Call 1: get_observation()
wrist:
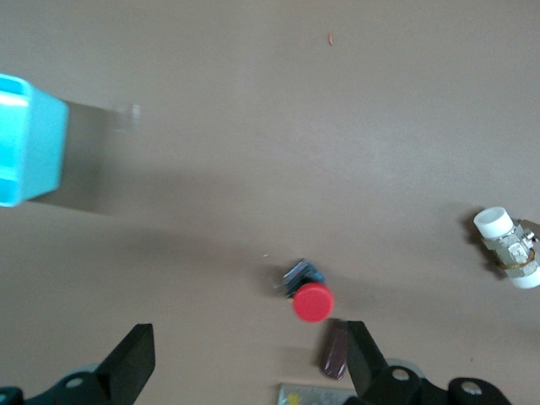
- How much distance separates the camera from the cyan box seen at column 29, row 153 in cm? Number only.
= 28.2
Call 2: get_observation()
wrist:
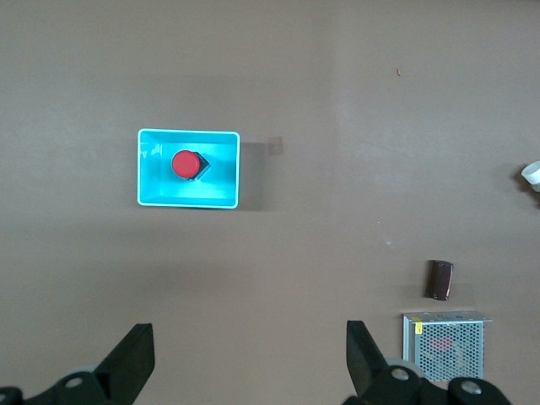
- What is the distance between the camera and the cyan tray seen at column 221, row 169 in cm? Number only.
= 52.7
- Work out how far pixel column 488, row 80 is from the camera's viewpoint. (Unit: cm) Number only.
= 51.8
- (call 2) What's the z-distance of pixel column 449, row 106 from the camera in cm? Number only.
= 52.1
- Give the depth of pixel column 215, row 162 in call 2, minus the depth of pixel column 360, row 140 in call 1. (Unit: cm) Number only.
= 16.6
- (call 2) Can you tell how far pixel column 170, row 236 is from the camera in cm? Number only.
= 53.6
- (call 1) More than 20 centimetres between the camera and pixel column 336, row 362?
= Yes
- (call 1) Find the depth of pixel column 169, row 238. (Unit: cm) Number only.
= 36.2
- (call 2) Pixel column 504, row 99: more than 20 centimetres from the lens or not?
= Yes
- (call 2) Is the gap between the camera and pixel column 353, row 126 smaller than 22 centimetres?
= No
